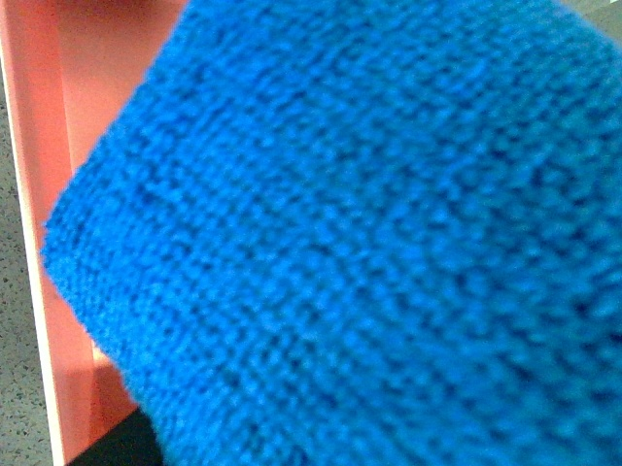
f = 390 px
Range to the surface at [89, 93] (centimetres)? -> 24.1 centimetres.
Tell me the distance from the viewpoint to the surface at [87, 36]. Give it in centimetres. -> 23.9 centimetres.
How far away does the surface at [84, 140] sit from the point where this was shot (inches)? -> 9.4 inches.
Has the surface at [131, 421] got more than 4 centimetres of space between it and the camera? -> Yes.
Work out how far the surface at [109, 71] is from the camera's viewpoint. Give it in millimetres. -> 247 millimetres.
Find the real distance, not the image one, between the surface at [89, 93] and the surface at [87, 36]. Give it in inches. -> 1.4 inches.
